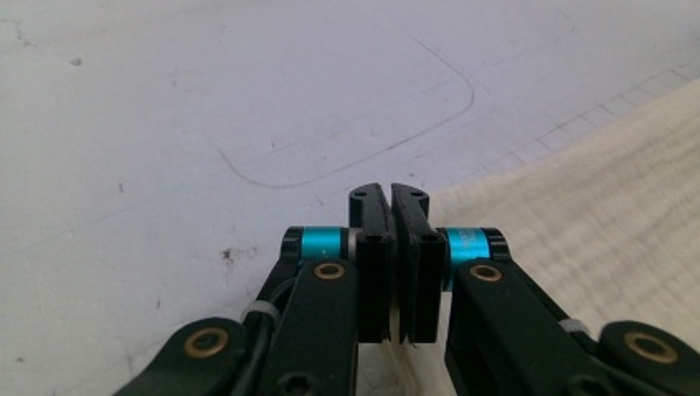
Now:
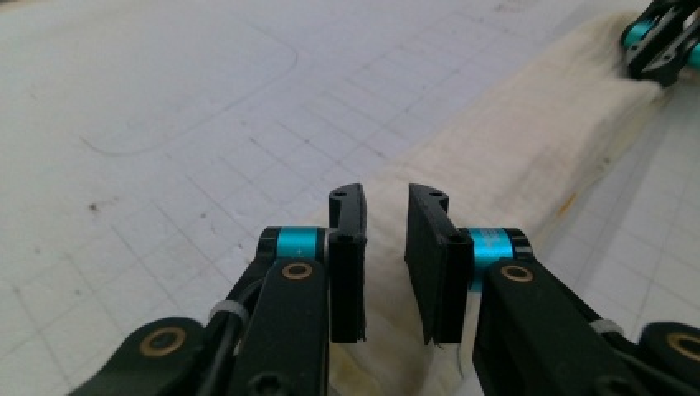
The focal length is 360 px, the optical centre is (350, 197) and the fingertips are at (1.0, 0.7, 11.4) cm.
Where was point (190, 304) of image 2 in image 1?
out of view
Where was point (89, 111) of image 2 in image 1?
[231, 116]
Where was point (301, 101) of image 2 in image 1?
[482, 158]
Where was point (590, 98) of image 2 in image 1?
out of view
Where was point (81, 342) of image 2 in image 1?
out of view
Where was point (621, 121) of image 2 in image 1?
out of view
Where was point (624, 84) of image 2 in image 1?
out of view
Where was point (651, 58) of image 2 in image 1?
out of view
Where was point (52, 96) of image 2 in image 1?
[193, 87]
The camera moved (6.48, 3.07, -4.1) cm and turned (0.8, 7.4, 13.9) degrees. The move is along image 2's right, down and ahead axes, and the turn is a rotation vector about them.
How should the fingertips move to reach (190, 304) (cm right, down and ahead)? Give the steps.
Match in image 1: out of view, so can't triangulate
Depth by eye ≈ 13.9 cm
Right of the camera = (x - centre x) * depth / focal length = (190 - 350) * 13.9 / 360 = -6.2 cm
Down from the camera = (y - centre y) * depth / focal length = (304 - 197) * 13.9 / 360 = 4.1 cm
Offset = (right, down, depth) - fingertips = (-6.2, 4.1, 13.9) - (1.0, 0.7, 11.4) = (-7.2, 3.4, 2.5) cm
Between the fingers? no
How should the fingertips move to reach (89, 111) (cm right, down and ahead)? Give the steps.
Match in image 1: (231, 116)
Lens distortion: small
Without the rotation = (231, 116) rotated by (-0.8, -7.4, -13.9) degrees = (161, 155)
Shift in x = 161 - 89 = 72 px
Pixels from centre = 161 - 350 = -189 px
Depth = (focal length * move right - pixels from centre * move ahead) / shift = (360 * 6.48 - (-189) * (-4.1)) / 72 = (2332.8 - 774.9) / 72 = 1557.9 / 72 = 21.6 cm
Right of the camera ≈ -15.8 cm
Down from the camera ≈ -5.3 cm
Offset = (right, down, depth) - fingertips = (-15.8, -5.3, 21.6) - (1.0, 0.7, 11.4) = (-16.8, -6.0, 10.2) cm
Between the fingers? no
